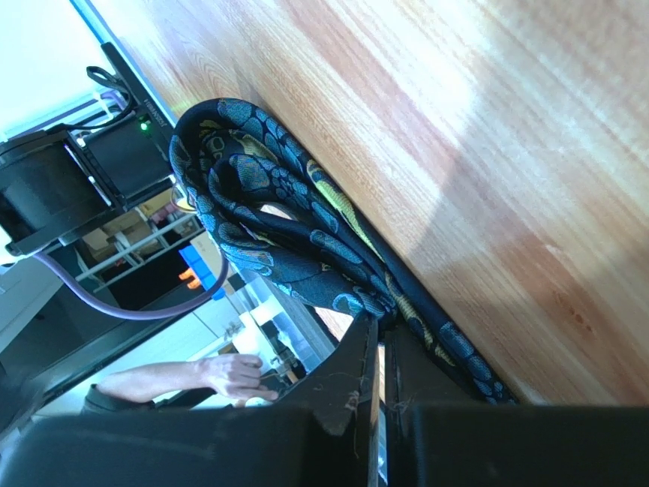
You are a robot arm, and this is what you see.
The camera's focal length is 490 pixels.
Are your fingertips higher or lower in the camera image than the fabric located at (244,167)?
In the camera image, the fingertips appear lower than the fabric located at (244,167).

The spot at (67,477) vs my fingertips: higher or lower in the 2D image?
In the 2D image, the spot at (67,477) appears lower than the fingertips.

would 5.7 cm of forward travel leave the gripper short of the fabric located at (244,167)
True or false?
false

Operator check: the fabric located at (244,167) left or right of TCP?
Looks like left.

